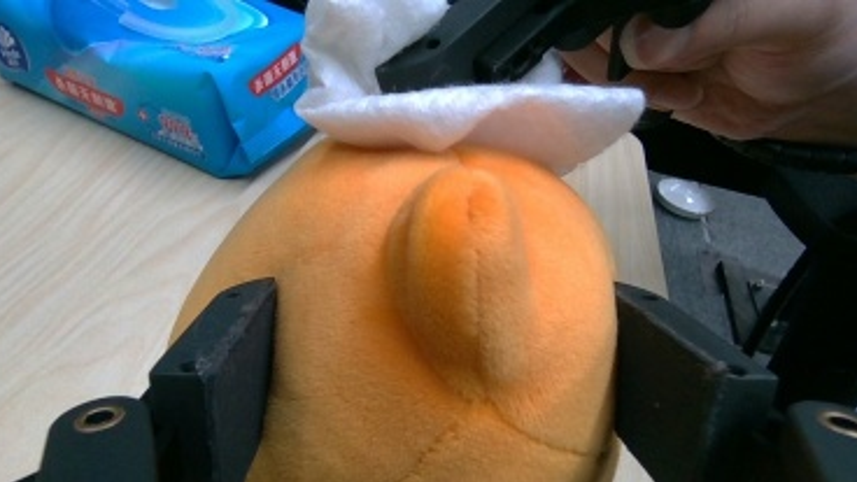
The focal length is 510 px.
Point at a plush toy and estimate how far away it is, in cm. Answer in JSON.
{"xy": [438, 450], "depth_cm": 7.2}
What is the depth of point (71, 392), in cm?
19.0
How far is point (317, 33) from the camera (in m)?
0.09
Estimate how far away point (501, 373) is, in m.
0.07
